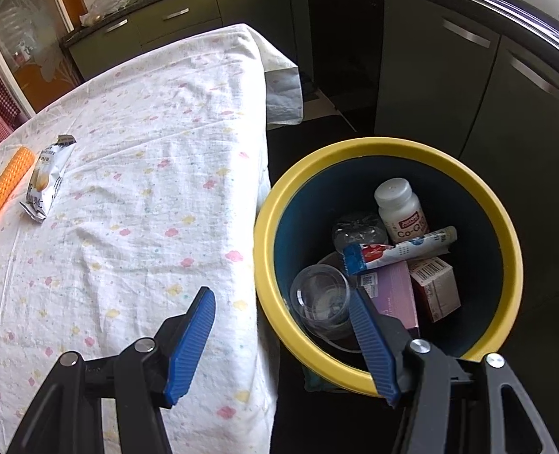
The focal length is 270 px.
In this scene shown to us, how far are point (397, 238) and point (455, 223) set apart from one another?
0.066 metres

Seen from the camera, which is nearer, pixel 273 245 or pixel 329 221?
pixel 273 245

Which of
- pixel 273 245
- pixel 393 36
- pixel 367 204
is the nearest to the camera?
pixel 273 245

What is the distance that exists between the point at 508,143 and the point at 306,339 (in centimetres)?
54.2

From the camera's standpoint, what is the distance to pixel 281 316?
172 millimetres

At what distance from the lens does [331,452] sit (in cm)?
56.1

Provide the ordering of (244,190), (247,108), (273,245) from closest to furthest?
1. (244,190)
2. (273,245)
3. (247,108)

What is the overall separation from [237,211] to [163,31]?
1.501 metres

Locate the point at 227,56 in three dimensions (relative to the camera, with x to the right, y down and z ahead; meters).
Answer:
(-0.070, -0.227, 0.308)

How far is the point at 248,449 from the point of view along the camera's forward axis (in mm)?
97

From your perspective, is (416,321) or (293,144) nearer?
(416,321)

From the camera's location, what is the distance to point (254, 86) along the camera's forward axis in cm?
26.2

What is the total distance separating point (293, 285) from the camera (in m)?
0.243

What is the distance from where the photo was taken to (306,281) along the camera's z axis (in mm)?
241

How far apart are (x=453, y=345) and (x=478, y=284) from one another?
0.068 meters

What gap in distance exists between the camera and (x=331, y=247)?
33.2 centimetres

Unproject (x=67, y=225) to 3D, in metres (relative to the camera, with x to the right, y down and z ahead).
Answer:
(-0.188, -0.001, 0.187)

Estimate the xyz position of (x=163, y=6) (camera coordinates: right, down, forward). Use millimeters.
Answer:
(-606, -1141, 963)

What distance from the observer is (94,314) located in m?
0.141

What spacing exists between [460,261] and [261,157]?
226mm

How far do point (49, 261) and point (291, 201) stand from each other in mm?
225

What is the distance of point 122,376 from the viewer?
0.058 metres

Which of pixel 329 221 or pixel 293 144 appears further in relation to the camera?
pixel 293 144
